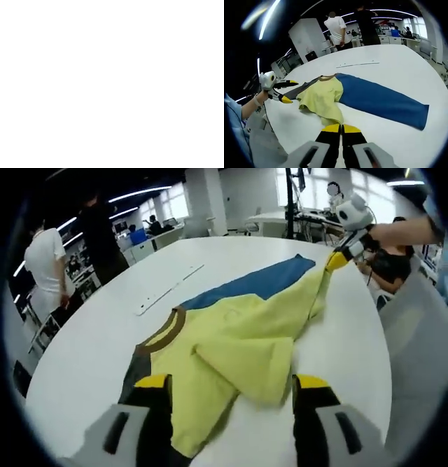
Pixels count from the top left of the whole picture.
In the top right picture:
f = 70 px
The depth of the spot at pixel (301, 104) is 26.2 centimeters.
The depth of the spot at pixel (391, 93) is 19.9 centimeters.
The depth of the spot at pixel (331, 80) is 38.4 centimeters.
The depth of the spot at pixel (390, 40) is 136.3 centimeters.
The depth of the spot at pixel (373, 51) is 55.0 centimeters.
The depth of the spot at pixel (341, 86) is 29.9 centimeters.
